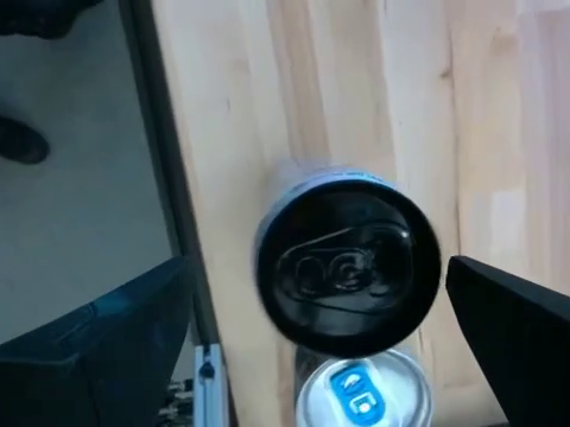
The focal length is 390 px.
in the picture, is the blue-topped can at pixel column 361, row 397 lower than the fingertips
Yes
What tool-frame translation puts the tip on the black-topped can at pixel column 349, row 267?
Right: 0.6 centimetres, up: 0.1 centimetres, forward: 0.5 centimetres
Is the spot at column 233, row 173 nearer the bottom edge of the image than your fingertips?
No
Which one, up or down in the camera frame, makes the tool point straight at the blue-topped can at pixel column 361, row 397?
Down
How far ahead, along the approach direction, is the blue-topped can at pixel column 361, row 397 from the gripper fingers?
1.4 centimetres
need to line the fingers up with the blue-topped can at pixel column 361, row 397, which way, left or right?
Right
